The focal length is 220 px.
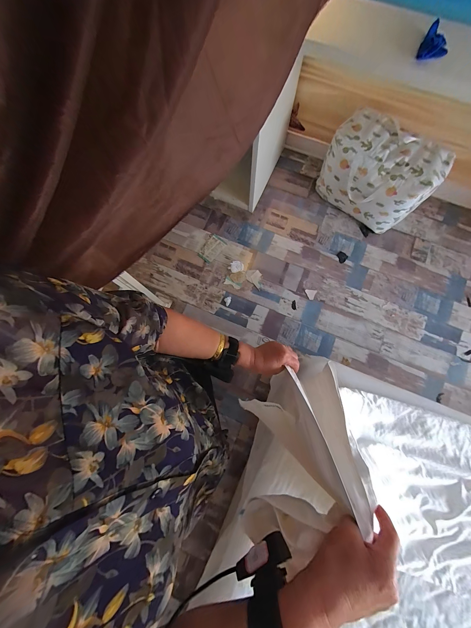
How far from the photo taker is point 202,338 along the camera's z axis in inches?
17.74

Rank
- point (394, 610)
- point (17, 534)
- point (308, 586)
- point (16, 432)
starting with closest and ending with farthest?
point (17, 534) < point (16, 432) < point (308, 586) < point (394, 610)

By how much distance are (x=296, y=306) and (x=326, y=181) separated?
904 mm

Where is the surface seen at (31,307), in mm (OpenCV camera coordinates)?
(-169, -5, 185)

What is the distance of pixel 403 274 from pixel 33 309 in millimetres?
1939

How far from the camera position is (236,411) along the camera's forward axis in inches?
52.67

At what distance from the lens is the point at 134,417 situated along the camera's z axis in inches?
8.43

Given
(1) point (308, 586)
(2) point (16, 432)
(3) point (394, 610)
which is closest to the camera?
(2) point (16, 432)

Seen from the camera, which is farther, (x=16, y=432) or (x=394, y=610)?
(x=394, y=610)

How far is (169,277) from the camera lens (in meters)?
1.55

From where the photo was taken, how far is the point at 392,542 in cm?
26.3

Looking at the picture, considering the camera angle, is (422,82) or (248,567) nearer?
(248,567)

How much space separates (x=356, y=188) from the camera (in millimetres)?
1392

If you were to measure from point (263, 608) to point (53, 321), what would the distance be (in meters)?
0.37

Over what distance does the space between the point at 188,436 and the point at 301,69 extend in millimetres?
1871

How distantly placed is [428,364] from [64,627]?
1.86 m

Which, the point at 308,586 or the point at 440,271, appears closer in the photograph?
the point at 308,586

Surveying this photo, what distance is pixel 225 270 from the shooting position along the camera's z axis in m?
1.56

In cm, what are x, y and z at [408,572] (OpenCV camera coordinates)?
(53.9, 80.4, 69.7)

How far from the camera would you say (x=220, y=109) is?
2.040 ft

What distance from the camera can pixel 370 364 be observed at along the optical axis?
1436mm

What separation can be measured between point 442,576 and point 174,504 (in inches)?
42.68

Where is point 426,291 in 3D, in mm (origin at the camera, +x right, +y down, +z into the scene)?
(1305, -151, 1529)
